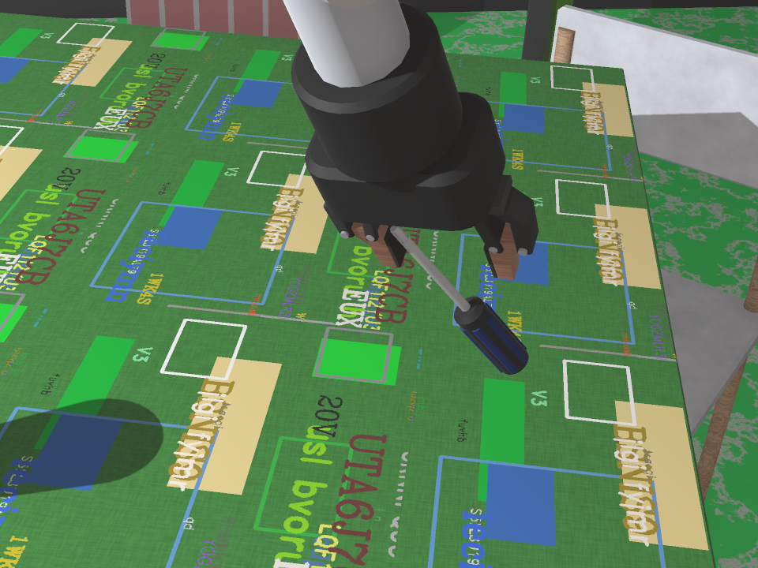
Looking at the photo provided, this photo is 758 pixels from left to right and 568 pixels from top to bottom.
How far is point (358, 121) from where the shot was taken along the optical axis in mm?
448

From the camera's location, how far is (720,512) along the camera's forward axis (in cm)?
198.6

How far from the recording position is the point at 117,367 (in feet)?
2.794

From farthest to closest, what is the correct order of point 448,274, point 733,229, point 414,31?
1. point 733,229
2. point 448,274
3. point 414,31

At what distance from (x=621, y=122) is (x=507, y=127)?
0.452 ft

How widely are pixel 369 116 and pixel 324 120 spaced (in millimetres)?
22

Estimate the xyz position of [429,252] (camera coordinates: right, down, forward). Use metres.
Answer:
(0.047, -0.030, 1.015)

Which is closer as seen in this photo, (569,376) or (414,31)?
(414,31)

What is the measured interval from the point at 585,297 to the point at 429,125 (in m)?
0.533

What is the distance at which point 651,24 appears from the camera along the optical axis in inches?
161.52

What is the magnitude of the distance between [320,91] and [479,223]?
0.380 ft

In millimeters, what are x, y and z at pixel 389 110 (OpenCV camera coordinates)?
(4, -71, 445)

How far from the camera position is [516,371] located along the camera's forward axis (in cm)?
65.0

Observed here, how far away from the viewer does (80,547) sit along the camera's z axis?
69.8cm

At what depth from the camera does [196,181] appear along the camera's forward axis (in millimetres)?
1105

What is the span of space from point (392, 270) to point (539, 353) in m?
0.166

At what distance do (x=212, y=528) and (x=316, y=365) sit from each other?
187 mm

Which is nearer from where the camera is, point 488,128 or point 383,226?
point 488,128

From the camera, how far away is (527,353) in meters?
0.654

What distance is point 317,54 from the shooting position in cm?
44.0

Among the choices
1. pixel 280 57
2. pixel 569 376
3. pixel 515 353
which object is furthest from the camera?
pixel 280 57

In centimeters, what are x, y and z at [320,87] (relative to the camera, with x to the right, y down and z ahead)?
(-2.4, -8.2, 45.4)

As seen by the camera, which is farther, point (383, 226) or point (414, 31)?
point (383, 226)
